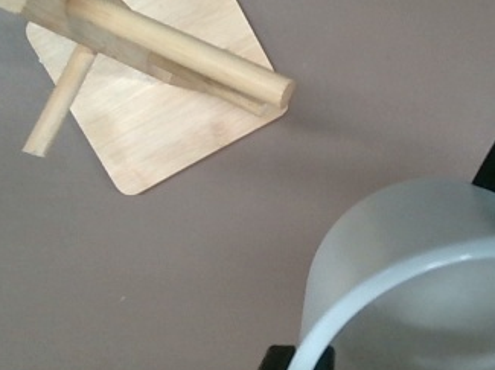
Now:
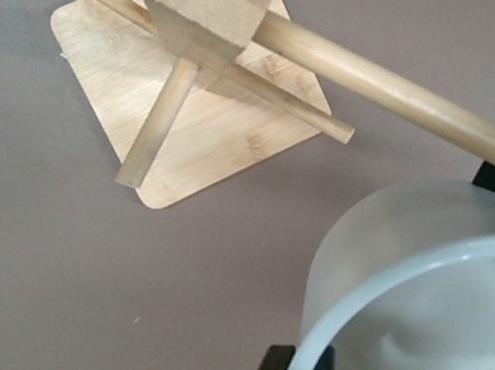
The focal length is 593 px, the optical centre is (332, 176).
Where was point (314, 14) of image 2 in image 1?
[268, 6]
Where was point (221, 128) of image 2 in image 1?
[186, 118]
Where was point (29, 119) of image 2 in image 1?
[15, 120]
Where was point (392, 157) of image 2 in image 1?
[353, 137]
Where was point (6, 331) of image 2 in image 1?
[6, 311]
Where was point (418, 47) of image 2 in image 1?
[371, 31]
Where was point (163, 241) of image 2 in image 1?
[141, 225]
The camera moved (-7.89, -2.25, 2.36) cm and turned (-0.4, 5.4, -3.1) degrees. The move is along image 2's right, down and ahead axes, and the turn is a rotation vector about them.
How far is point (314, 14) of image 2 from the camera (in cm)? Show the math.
Match in image 1: (268, 6)
Lens distortion: small
With the camera's turn undone = (268, 6) rotated by (0.4, -5.4, 3.1) degrees = (220, -6)
Parallax in x = 220 − 314 = -94 px
Pixels from centre = 220 − 332 = -112 px
Depth = (focal length × move right − pixels from centre × move ahead) ÷ parallax = (593 × (-7.89) − (-112) × 2.36) ÷ (-94) = (-4678.77 − (-264.32)) ÷ (-94) = -4414.45 ÷ (-94) = 47.0 cm
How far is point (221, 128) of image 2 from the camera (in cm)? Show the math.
Match in image 1: (186, 118)
Lens distortion: small
With the camera's turn undone = (186, 118) rotated by (0.4, -5.4, 3.1) degrees = (129, 103)
Parallax in x = 129 − 221 = -92 px
Pixels from centre = 129 − 332 = -203 px
Depth = (focal length × move right − pixels from centre × move ahead) ÷ parallax = (593 × (-7.89) − (-203) × 2.36) ÷ (-92) = (-4678.77 − (-479.08)) ÷ (-92) = -4199.69 ÷ (-92) = 45.6 cm
